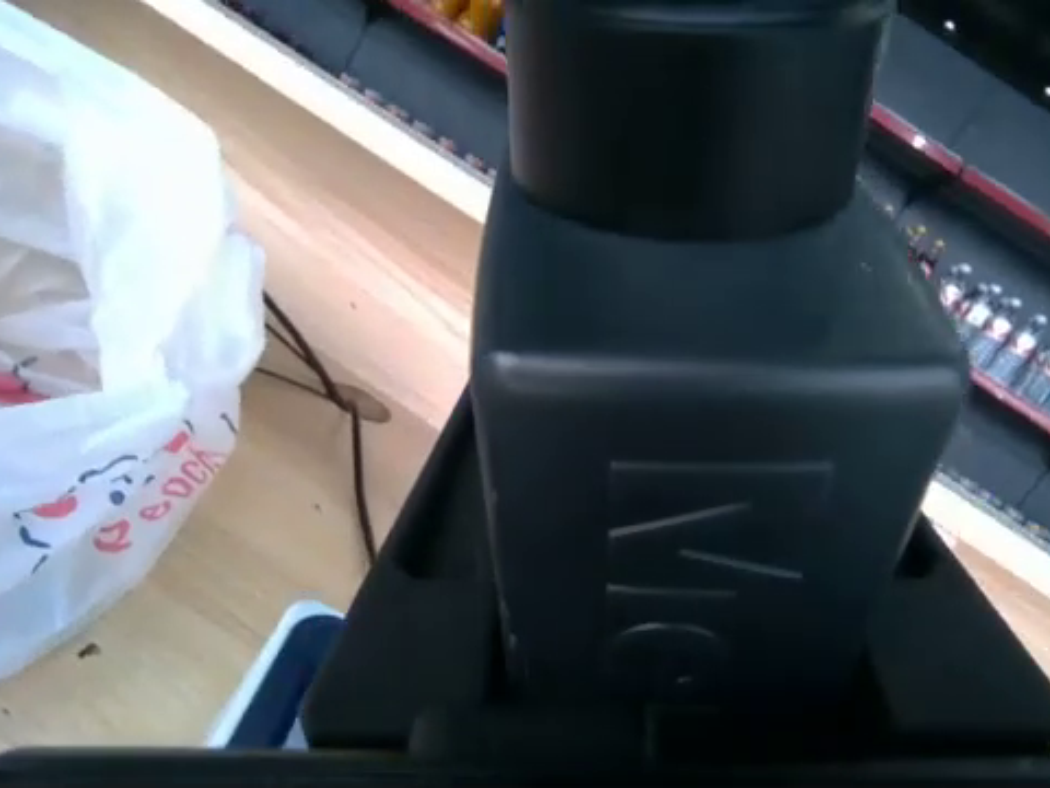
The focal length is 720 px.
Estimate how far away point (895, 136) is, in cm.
163.5
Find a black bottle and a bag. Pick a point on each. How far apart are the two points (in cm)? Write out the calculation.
Black bottle: pixel (720, 364), depth ≈ 5.0 cm
Bag: pixel (79, 265), depth ≈ 34.8 cm
Gap across the image ≈ 26.7 cm
Depth gap = 34.8 − 5.0 = 29.8 cm
Distance = √(gap across the image² + depth gap²) = √(26.7² + 29.8²) = 40.0 cm
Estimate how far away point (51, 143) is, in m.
0.311
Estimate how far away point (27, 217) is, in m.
0.329
